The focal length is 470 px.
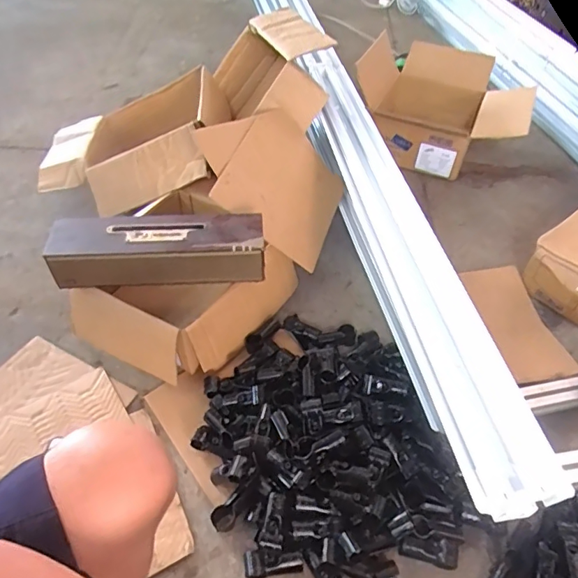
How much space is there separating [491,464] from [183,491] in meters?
0.472

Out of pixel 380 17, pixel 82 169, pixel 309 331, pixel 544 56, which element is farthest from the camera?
pixel 380 17

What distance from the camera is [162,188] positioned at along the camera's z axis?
110.3 cm

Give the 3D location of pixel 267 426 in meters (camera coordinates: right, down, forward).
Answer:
(-0.036, 0.226, 0.778)

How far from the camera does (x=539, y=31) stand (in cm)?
174.8

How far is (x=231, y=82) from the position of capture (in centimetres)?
144.4

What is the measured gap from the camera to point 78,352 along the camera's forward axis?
94.7 centimetres

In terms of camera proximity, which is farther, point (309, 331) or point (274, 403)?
point (309, 331)

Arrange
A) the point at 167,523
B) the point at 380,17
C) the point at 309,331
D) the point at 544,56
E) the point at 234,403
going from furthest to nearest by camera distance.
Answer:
the point at 380,17
the point at 544,56
the point at 309,331
the point at 234,403
the point at 167,523

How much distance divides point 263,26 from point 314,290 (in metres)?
0.819

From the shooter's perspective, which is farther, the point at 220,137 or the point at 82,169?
the point at 82,169

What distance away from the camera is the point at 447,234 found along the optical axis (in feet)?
3.931

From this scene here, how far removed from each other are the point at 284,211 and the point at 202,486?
56.9 cm

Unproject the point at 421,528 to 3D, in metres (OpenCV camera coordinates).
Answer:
(0.202, 0.366, 0.724)

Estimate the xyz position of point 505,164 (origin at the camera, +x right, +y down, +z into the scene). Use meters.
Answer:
(0.659, -0.380, 1.447)

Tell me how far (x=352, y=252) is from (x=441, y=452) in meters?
0.490

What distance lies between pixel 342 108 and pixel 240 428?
2.810 feet

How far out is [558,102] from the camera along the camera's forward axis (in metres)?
1.553

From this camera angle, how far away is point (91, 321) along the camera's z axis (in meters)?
0.986

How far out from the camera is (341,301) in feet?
3.405

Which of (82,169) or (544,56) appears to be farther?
(544,56)

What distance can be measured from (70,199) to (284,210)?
24.13 inches

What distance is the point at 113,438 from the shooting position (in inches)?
15.47
